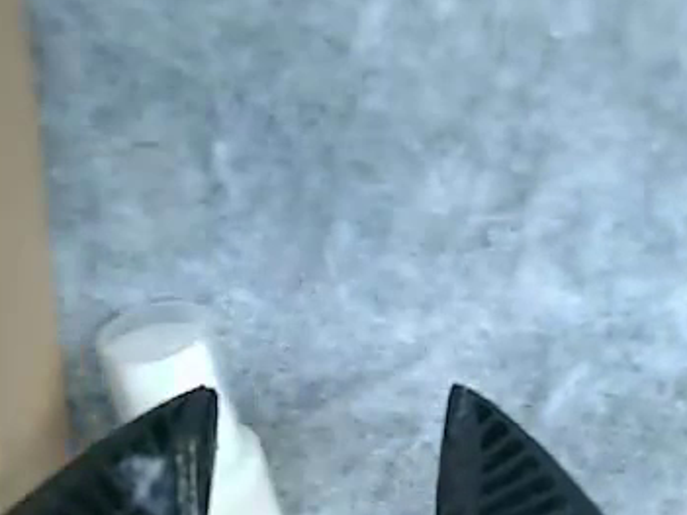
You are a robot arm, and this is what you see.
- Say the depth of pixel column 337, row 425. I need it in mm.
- approx. 148 mm
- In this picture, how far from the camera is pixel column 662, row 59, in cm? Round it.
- approx. 12 cm
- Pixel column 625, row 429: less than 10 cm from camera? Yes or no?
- no
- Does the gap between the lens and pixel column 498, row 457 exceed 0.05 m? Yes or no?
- yes
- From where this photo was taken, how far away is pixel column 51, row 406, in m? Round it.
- approx. 0.14 m
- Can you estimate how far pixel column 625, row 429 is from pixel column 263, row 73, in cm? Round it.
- approx. 8 cm
